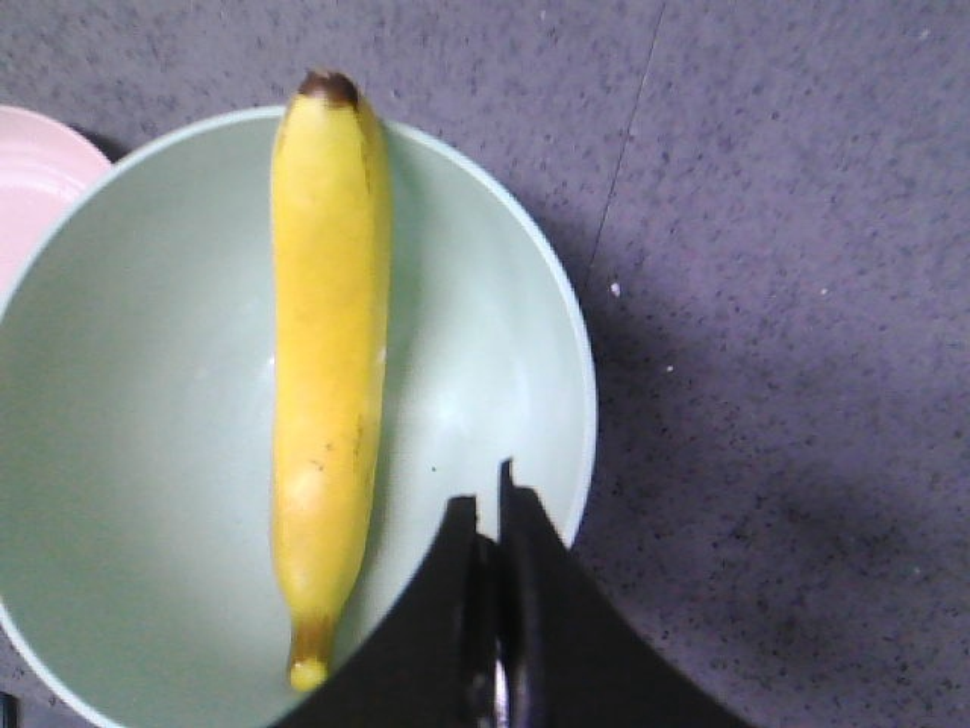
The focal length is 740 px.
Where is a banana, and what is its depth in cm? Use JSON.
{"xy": [331, 181], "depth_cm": 22.0}
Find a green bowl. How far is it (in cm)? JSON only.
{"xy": [143, 605], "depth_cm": 25.1}
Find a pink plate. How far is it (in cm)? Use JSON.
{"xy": [49, 163], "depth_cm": 34.7}
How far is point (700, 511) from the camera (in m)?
0.296
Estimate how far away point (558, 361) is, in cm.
23.6
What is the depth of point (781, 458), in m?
0.298
